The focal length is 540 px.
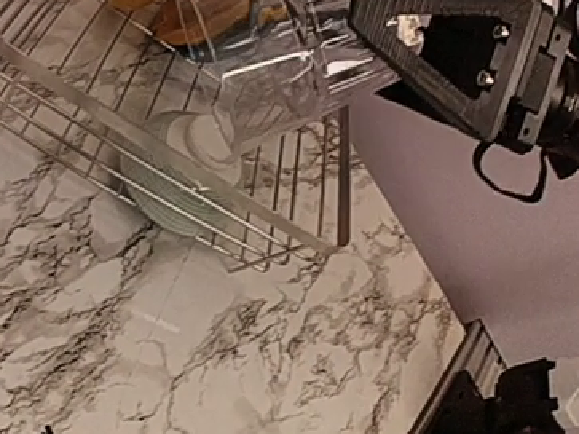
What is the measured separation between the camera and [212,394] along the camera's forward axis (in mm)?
406

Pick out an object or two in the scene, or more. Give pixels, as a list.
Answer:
- glass (268,37)

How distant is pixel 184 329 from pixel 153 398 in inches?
2.55

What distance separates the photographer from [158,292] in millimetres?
415

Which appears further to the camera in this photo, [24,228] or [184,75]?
[184,75]

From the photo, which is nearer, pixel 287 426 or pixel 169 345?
pixel 169 345

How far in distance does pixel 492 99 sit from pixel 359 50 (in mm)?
60

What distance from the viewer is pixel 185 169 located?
0.350 metres

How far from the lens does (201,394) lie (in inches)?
15.65

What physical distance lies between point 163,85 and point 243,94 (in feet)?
1.180

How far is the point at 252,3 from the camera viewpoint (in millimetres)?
187

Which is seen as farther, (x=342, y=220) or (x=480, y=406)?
(x=480, y=406)

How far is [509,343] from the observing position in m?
0.730

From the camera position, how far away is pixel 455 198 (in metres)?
0.710

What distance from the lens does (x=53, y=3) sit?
0.440 metres

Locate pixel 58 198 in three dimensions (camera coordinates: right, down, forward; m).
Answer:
(-0.177, -0.013, 0.387)

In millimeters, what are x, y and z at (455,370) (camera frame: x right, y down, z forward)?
(212, 197, 649)

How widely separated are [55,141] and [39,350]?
0.565 ft
